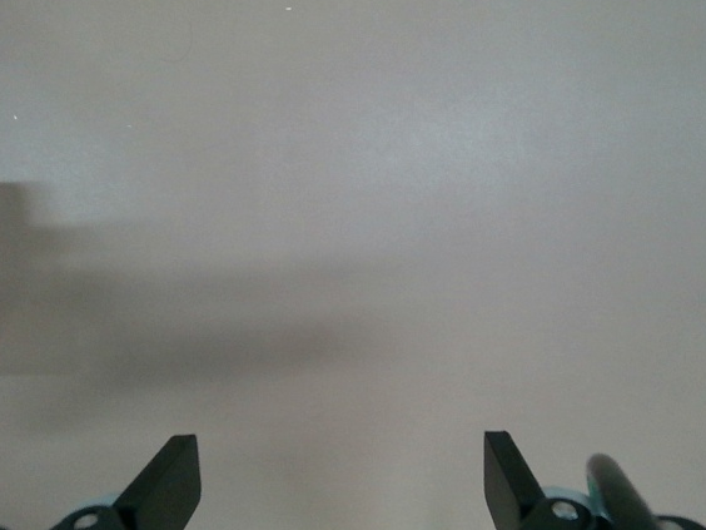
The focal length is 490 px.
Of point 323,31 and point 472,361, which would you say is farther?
point 472,361

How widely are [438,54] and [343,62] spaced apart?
0.376 feet

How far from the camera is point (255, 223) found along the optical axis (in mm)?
615

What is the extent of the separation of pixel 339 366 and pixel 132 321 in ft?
0.91

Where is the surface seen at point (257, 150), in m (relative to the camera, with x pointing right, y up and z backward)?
(-0.118, 0.141, -0.603)

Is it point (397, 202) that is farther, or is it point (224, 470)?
point (224, 470)

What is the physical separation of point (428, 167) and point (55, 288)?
504 millimetres

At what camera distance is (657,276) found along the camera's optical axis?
0.59 metres

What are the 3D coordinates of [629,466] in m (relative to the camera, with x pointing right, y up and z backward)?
(0.371, -0.271, -0.631)

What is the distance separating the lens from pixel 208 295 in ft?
2.07

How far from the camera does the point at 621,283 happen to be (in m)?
0.60

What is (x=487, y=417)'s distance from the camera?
0.63 metres

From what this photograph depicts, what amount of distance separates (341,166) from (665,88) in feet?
1.32

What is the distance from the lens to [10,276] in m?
0.64

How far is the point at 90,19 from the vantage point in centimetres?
59.2

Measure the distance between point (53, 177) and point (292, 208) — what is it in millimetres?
304

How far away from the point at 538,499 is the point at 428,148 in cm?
52.0

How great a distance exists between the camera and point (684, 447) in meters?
0.62

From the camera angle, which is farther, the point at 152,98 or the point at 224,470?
the point at 224,470

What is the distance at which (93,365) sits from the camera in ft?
2.14

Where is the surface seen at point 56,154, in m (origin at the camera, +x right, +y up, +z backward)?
(-0.370, 0.138, -0.617)
